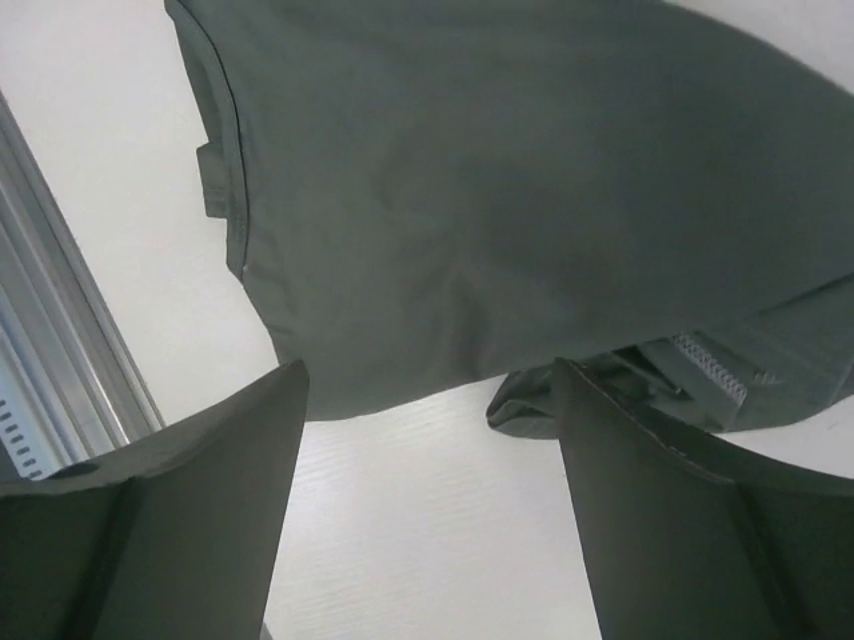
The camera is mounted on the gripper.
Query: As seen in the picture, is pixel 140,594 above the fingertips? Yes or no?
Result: No.
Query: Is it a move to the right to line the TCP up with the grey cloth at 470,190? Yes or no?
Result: Yes.
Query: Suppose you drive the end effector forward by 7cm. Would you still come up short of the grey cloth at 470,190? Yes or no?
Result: Yes.
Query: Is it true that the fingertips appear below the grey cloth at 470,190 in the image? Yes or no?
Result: Yes.
